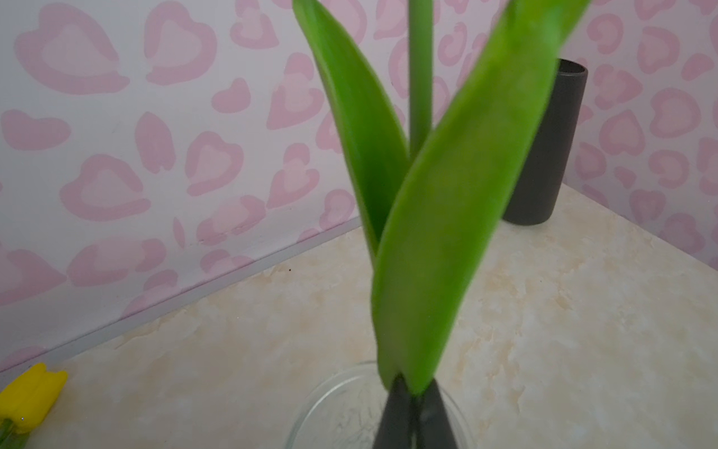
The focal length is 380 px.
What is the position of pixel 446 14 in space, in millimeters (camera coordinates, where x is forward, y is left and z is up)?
(471, -118, 264)

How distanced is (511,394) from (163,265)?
37.3 centimetres

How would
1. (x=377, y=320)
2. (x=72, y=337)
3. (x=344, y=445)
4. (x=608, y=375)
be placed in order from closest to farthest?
(x=377, y=320) < (x=344, y=445) < (x=608, y=375) < (x=72, y=337)

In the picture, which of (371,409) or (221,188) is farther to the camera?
(221,188)

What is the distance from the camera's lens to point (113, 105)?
1.097 ft

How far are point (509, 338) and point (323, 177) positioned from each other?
286mm

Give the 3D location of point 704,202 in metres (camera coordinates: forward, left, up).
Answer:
(0.506, -0.527, 0.029)

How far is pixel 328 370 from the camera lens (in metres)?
0.377

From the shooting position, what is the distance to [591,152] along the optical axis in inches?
24.48

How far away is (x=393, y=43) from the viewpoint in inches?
17.77

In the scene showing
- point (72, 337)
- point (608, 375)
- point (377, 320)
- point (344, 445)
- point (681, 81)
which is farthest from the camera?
point (681, 81)

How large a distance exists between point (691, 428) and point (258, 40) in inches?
20.88

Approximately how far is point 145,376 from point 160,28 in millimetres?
279

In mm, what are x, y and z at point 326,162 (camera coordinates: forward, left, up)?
(488, 40, 75)

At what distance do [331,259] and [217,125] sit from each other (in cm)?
19.3

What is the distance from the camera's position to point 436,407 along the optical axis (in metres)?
0.083

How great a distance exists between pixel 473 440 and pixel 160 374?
27.8 centimetres

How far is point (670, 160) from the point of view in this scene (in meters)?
0.525

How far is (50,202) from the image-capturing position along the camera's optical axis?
34.8 cm

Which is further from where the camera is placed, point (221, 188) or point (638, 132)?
point (638, 132)

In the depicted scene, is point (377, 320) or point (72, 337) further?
point (72, 337)

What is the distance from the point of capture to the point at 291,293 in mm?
444

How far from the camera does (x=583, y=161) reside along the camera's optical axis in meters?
0.641
